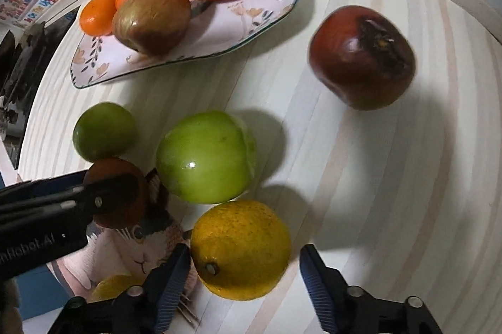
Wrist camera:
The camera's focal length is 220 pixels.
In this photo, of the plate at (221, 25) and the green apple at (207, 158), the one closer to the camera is the green apple.
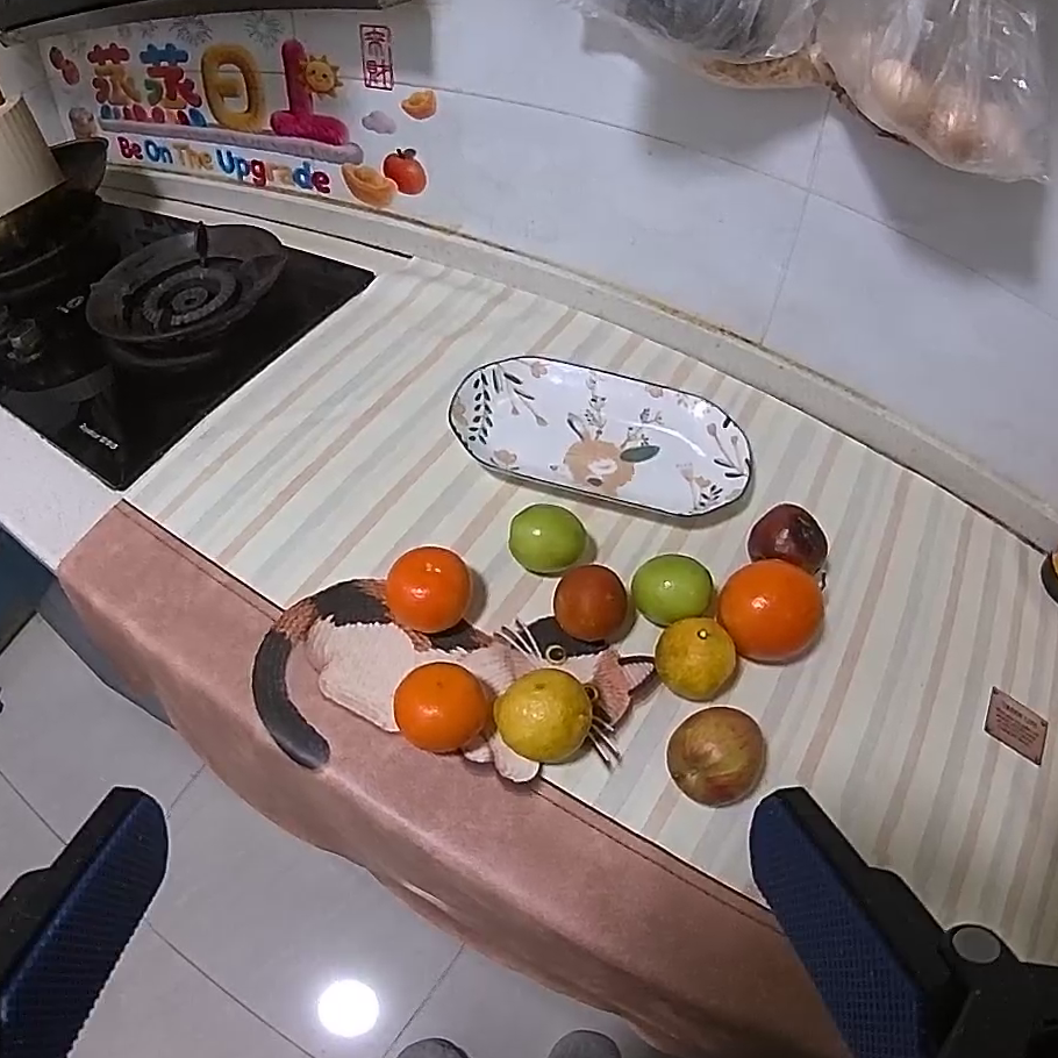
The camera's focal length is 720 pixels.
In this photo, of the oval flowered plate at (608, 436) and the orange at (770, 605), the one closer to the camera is the orange.
